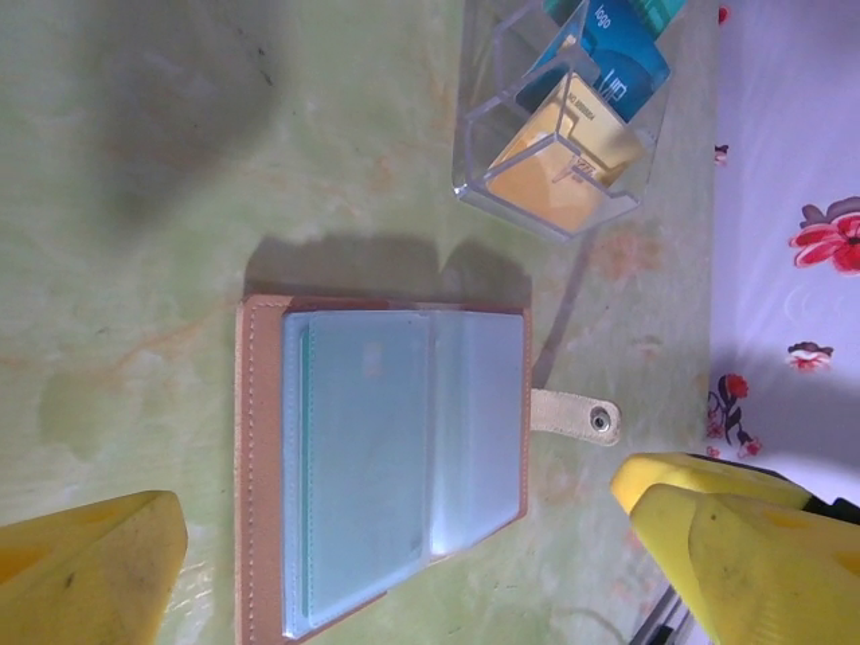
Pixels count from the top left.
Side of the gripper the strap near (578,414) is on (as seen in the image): right
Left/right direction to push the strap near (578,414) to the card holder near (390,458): left.
